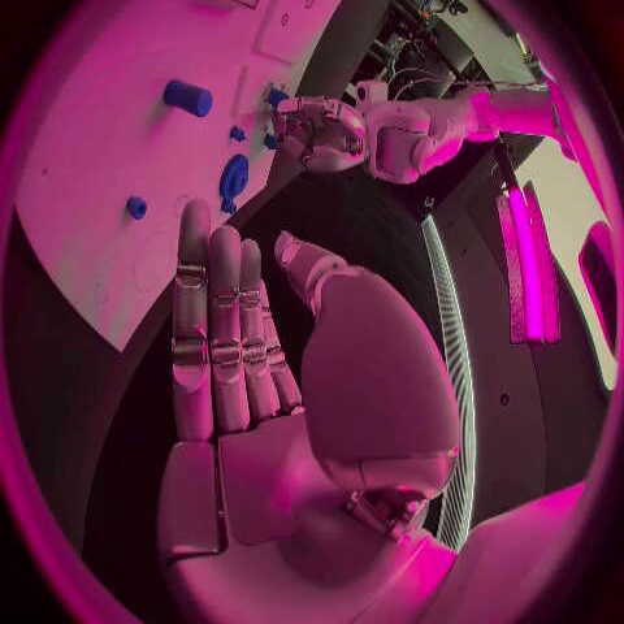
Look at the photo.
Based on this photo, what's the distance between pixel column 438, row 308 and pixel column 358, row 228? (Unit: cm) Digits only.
105.9
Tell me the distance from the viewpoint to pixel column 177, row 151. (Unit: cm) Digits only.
11.0
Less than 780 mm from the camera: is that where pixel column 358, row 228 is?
No
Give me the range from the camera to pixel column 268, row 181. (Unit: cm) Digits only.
39.4
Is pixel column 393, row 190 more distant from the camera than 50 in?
Yes
